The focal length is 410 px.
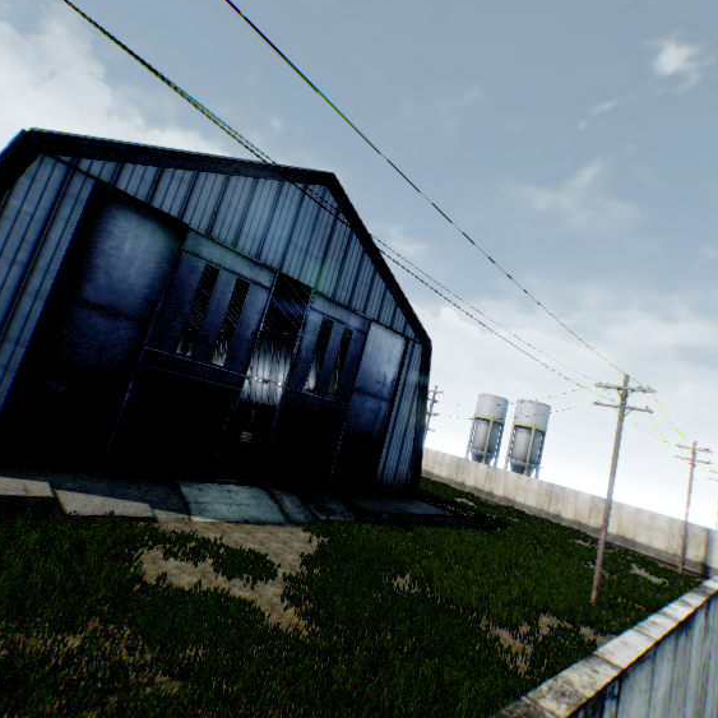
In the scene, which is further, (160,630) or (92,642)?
(160,630)

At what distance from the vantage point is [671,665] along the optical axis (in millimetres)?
4492

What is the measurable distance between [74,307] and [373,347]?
50.1ft

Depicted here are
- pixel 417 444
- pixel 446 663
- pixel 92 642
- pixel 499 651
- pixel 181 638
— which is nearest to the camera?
pixel 92 642

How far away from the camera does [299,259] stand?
2156 centimetres

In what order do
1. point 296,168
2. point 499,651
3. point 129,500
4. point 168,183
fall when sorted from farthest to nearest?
point 296,168 → point 168,183 → point 129,500 → point 499,651

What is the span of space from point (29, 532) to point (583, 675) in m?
13.0

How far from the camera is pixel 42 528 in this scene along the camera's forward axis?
11.1 meters

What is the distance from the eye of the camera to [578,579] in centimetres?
1985

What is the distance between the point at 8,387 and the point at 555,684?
694 inches

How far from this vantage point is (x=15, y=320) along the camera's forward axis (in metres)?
14.3

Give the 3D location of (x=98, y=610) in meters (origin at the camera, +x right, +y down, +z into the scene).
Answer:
(-5.27, 5.10, 8.61)

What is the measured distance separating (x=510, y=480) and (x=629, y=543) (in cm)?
1179

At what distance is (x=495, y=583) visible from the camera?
15.8 m

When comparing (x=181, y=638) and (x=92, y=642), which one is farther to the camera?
(x=181, y=638)

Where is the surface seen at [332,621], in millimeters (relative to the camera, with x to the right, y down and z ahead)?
(-618, 6269, 9933)

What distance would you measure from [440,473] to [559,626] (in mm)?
37354

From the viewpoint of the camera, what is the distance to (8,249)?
14019 millimetres

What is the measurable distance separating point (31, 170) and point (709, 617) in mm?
21543

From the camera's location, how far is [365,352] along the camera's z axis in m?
25.2

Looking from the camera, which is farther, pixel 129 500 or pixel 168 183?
pixel 168 183

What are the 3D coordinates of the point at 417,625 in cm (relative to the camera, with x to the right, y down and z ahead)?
(157, 701, 1087)

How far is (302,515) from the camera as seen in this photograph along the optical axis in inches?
762
